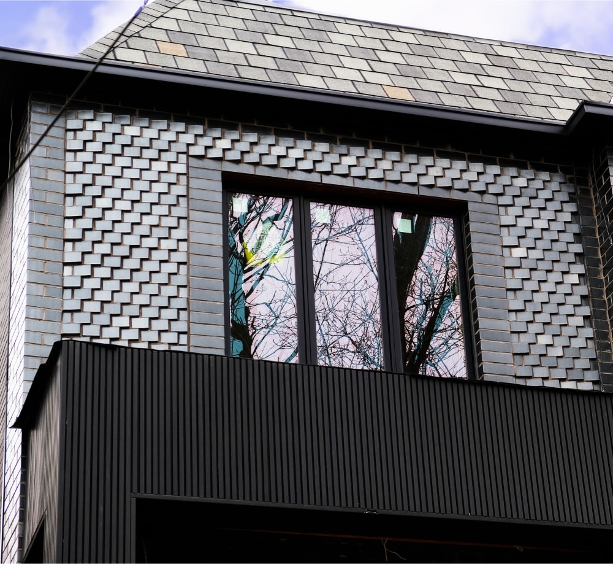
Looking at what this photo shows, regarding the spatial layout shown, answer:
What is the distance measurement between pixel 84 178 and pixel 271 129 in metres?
1.94

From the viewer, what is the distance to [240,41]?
1199 cm

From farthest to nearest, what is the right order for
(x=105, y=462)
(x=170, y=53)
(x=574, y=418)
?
(x=170, y=53) > (x=574, y=418) > (x=105, y=462)

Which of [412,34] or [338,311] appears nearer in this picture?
[338,311]

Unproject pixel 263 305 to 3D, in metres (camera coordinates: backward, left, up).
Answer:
(-10.44, 0.39, -0.21)

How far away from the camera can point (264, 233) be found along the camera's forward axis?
35.4ft

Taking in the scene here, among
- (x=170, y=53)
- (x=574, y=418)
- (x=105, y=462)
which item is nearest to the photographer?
(x=105, y=462)

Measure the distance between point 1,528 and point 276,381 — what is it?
281cm

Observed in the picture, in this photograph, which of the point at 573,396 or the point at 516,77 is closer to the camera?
the point at 573,396

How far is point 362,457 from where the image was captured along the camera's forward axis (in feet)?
28.6

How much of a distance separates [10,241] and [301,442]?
3971 millimetres

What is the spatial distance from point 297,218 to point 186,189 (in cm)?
111

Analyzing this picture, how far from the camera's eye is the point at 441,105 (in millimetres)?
11727

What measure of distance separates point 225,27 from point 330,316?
355cm

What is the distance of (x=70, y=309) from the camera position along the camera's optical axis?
31.7 feet

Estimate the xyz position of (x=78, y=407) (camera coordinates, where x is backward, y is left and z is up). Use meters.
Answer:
(-7.94, 1.57, -0.86)

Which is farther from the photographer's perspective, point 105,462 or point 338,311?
point 338,311

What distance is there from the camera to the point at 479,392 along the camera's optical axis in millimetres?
9305

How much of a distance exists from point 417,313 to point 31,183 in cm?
372

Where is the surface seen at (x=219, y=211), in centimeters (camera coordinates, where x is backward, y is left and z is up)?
(-1057, 80, 65)

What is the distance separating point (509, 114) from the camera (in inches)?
474

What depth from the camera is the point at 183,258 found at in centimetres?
1021

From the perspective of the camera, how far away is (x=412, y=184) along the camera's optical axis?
37.2 ft
